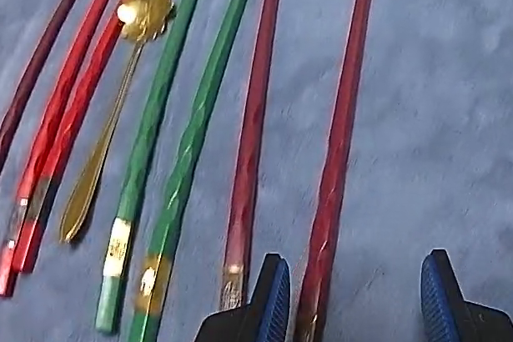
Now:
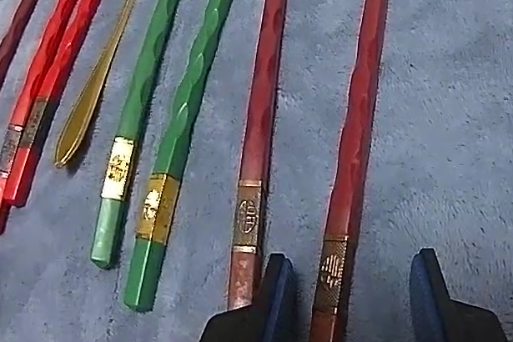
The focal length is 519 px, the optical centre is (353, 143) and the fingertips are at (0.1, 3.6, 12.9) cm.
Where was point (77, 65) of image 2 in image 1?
[77, 146]
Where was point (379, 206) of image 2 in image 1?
[343, 291]
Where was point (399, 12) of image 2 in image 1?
[365, 110]
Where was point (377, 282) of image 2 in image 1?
out of view
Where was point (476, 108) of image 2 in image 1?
[431, 202]
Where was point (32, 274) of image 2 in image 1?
[39, 335]
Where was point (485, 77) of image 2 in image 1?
[440, 174]
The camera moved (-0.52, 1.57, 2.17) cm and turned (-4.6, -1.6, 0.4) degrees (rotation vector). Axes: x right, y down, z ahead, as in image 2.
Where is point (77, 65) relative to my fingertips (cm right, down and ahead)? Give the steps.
Same point in image 1: (77, 146)
Lens distortion: too large to triangulate
Depth by eye ≈ 17.4 cm
Right of the camera ≈ -10.4 cm
Down from the camera ≈ -2.9 cm
Offset = (right, down, depth) - fingertips = (-10.4, -2.9, 17.4) - (0.1, 3.6, 12.9) = (-10.5, -6.5, 4.5) cm
Between the fingers? no
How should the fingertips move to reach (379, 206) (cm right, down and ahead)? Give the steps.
Same point in image 1: (343, 291)
Lens distortion: too large to triangulate
Depth by eye ≈ 13.7 cm
Right of the camera = (x - centre x) · depth / focal length = (379 - 353) · 13.7 / 519 = 0.7 cm
Down from the camera = (y - centre y) · depth / focal length = (206 - 143) · 13.7 / 519 = 1.7 cm
Offset = (right, down, depth) - fingertips = (0.7, 1.7, 13.7) - (0.1, 3.6, 12.9) = (0.6, -1.9, 0.8) cm
Between the fingers? maybe
